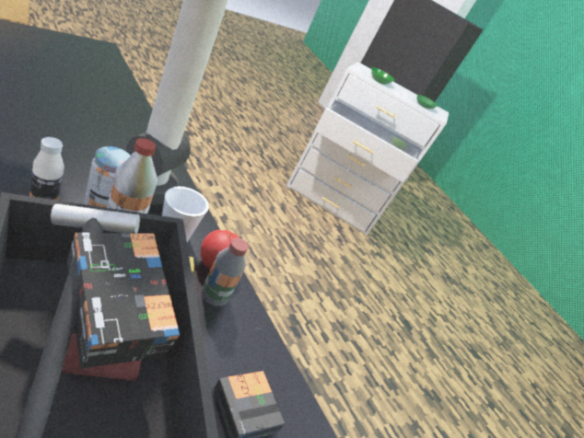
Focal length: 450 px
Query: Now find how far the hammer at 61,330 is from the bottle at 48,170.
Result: About 313 mm, straight-line.
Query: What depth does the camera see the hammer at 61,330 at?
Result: About 497 mm from the camera.
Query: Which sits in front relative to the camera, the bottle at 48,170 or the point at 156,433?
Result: The point at 156,433.
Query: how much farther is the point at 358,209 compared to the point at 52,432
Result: About 1926 mm further away.
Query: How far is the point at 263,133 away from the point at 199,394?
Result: Around 2551 mm.
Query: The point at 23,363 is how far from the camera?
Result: That's 552 mm.
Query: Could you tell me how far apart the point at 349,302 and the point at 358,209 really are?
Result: Roughly 622 mm.
